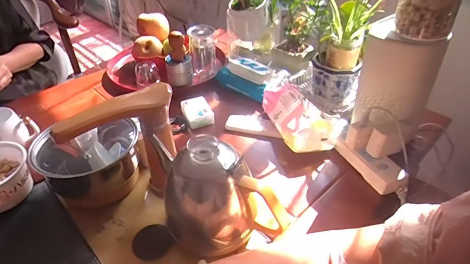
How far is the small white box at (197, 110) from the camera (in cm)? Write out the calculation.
Edge pixels: (193, 97), (202, 127)
Physical size: about 6.9 cm
Size in pixels = sqrt((202 - 193)^2 + (127 - 97)^2) = 31 px
Focal length: about 310 px
Depth = focal length * physical size / size in pixels = 310 * 6.9 / 31 = 69.0 cm
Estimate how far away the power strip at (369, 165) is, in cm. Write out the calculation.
Edge pixels: (338, 137), (399, 189)
Physical size: about 14.6 cm
Size in pixels = sqrt((399 - 338)^2 + (189 - 137)^2) = 80 px
Depth = focal length * physical size / size in pixels = 310 * 14.6 / 80 = 56.6 cm
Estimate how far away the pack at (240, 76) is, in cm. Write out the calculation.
Edge pixels: (215, 76), (262, 98)
Physical size: about 13.0 cm
Size in pixels = sqrt((262 - 215)^2 + (98 - 76)^2) = 52 px
Depth = focal length * physical size / size in pixels = 310 * 13.0 / 52 = 77.5 cm
